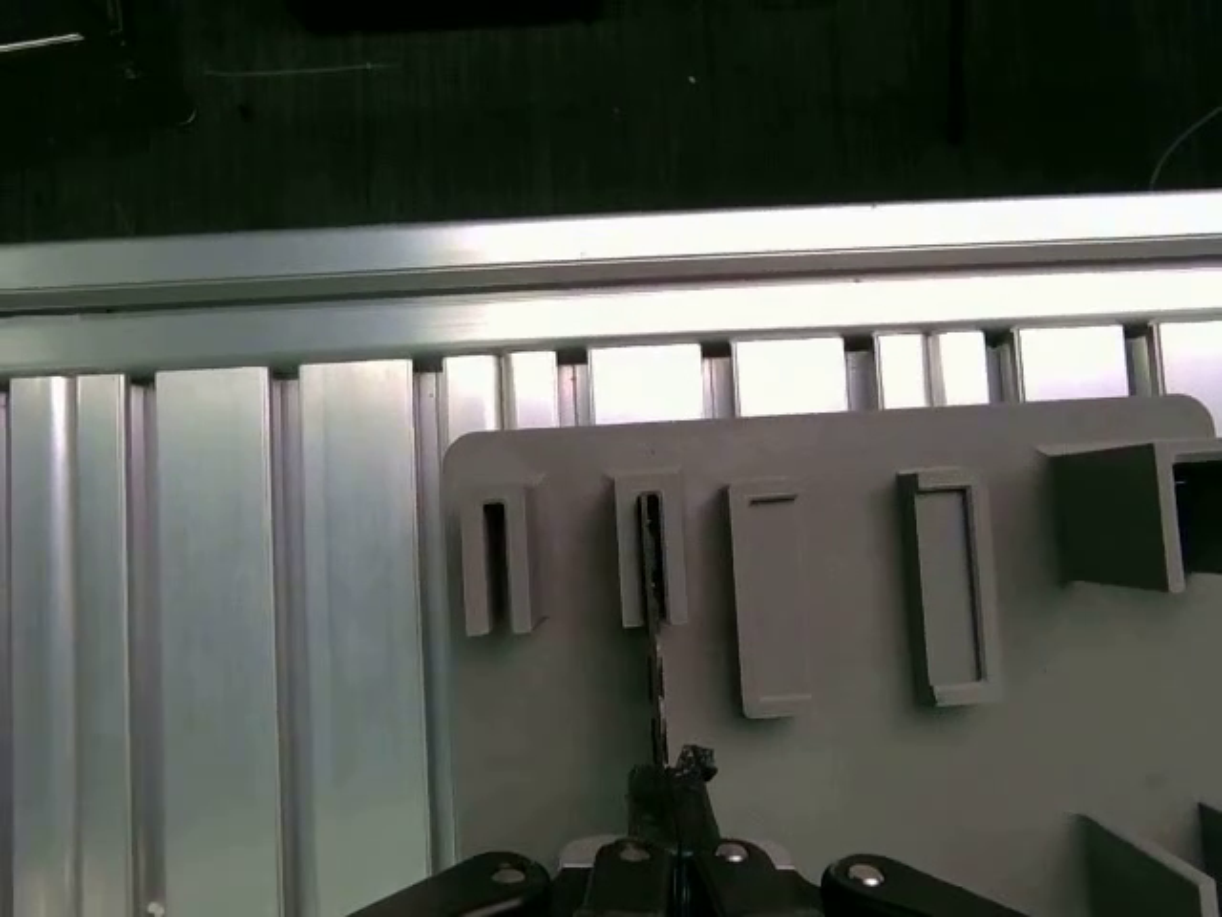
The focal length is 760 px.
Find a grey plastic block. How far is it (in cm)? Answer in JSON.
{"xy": [944, 501], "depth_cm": 19.1}
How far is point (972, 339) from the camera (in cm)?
21.0
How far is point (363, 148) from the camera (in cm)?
102.8
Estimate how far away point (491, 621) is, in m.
0.175
